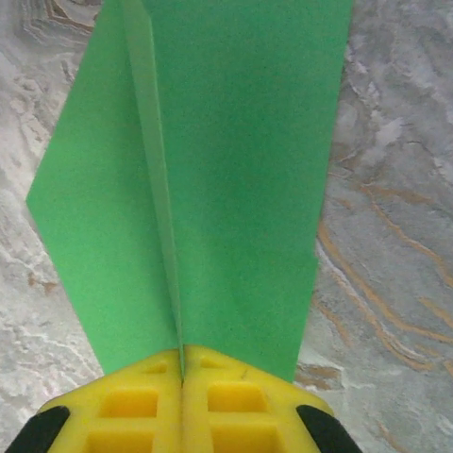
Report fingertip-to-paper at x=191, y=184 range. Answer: The gap is 5.4 centimetres.
